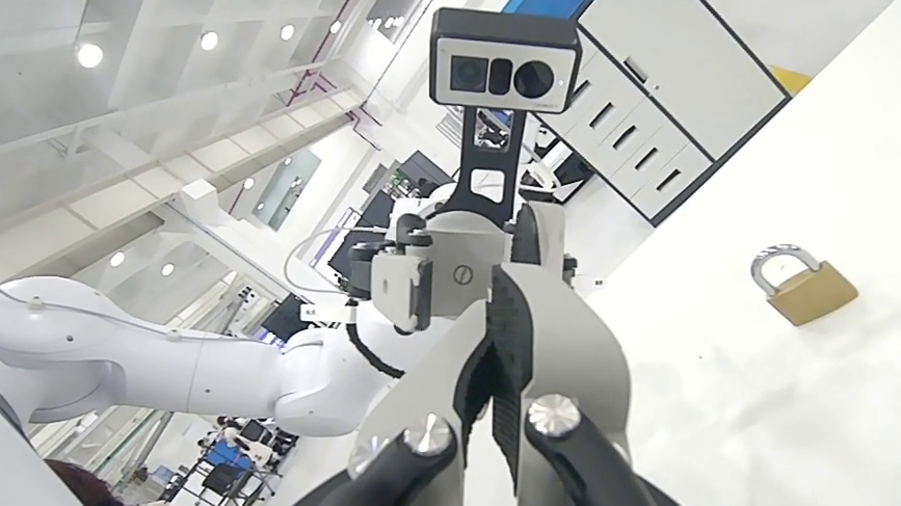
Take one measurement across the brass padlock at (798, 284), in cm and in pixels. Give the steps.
True span ≈ 3.9 cm
Opposite edges: (776, 308), (820, 262)
Span in pixels = √((820 − 776)² + (308 − 262)²) = 64 px
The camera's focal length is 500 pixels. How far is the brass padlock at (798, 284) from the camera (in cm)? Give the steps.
Depth = focal length × true span / span in pixels = 500 × 3.9 / 64 = 30.5 cm
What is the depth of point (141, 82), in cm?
404.6
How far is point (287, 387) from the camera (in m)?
0.510
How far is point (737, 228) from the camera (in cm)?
48.4
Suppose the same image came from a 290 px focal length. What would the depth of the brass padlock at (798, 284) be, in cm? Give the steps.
Depth = focal length × true span / span in pixels = 290 × 3.9 / 64 = 17.7 cm
